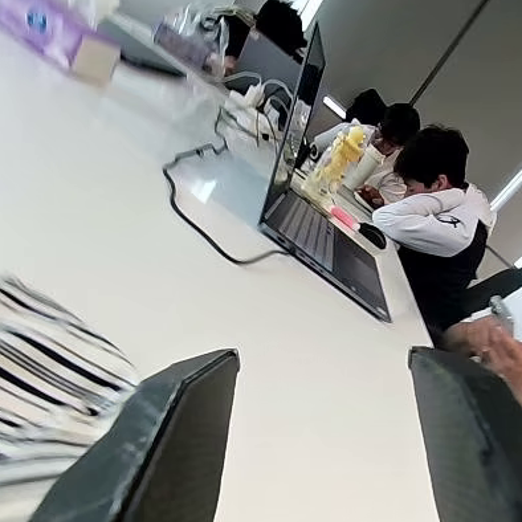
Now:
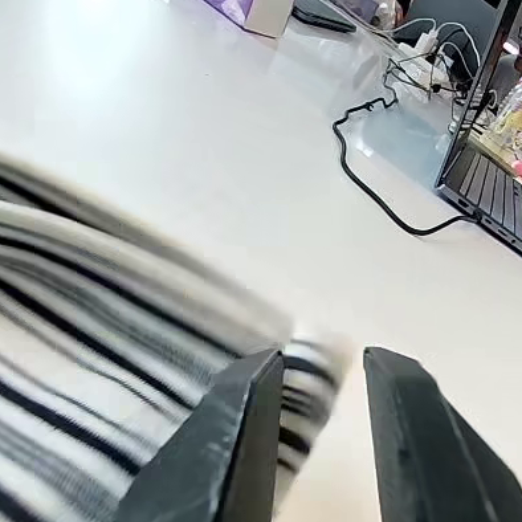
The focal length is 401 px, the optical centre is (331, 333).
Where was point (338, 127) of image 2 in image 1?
[168, 170]
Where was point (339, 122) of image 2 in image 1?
[169, 165]
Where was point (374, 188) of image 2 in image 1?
[200, 225]
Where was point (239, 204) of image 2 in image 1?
[66, 236]
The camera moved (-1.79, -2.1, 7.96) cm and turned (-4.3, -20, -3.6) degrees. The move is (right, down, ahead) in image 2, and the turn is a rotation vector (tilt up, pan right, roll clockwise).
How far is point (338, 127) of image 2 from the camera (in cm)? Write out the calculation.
In image 1: (168, 170)
Lens distortion: small
Without the rotation = (168, 170) rotated by (4.3, 20, 3.6) degrees = (324, 141)
Disparity in x = 324 − 338 = -14 px
Pixels from centre = 324 − 331 = -7 px
Depth = (focal length × move right − pixels from centre × move ahead) ÷ disparity = (401 × (-1.79) − (-7) × 7.96) ÷ (-14) = (-717.79 − (-55.72)) ÷ (-14) = -662.07 ÷ (-14) = 47.3 cm
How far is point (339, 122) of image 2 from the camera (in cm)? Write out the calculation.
In image 1: (169, 165)
Lens distortion: small
Without the rotation = (169, 165) rotated by (4.3, 20, 3.6) degrees = (325, 136)
Disparity in x = 325 − 339 = -14 px
Pixels from centre = 325 − 331 = -6 px
Depth = (focal length × move right − pixels from centre × move ahead) ÷ disparity = (401 × (-1.79) − (-6) × 7.96) ÷ (-14) = (-717.79 − (-47.76)) ÷ (-14) = -670.03 ÷ (-14) = 47.9 cm
